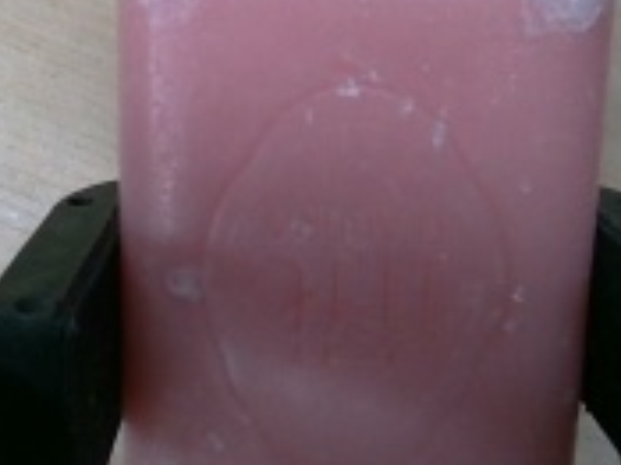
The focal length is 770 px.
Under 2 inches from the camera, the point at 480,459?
no
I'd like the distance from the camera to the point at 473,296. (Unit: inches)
3.2 inches
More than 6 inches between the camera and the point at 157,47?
no
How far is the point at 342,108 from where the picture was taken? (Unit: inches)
3.0 inches
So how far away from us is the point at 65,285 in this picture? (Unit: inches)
2.9 inches
